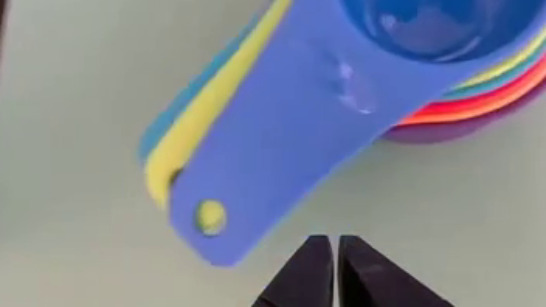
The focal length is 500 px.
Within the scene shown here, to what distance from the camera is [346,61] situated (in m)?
0.13

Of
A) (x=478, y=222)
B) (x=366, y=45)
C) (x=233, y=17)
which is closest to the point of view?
(x=366, y=45)

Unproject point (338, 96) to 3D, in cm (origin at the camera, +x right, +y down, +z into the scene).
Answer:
(1.7, -1.4, 13.1)

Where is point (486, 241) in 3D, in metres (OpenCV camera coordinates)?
(0.079, 0.032, 0.182)

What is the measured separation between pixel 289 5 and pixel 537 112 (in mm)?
110

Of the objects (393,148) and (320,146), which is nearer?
(320,146)

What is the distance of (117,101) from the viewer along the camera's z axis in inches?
8.65

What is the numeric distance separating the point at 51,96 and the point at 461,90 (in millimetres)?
174

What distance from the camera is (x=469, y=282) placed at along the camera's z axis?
0.18 metres

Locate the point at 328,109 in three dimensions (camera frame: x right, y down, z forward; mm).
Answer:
(14, -11, 131)

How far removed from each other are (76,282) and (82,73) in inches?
3.52

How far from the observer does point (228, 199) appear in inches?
5.52

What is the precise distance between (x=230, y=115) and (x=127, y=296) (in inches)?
4.17

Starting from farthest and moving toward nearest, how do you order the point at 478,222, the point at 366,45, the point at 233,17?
the point at 233,17
the point at 478,222
the point at 366,45

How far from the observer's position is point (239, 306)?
0.641 ft

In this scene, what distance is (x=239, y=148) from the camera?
0.455 feet

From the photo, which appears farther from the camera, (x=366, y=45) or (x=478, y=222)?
(x=478, y=222)

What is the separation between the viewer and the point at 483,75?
0.13 metres

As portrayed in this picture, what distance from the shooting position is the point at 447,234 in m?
0.18

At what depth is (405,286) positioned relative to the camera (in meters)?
0.08

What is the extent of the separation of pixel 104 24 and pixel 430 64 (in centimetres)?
15.5

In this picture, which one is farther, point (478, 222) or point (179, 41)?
point (179, 41)

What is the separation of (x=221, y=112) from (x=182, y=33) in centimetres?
9.2
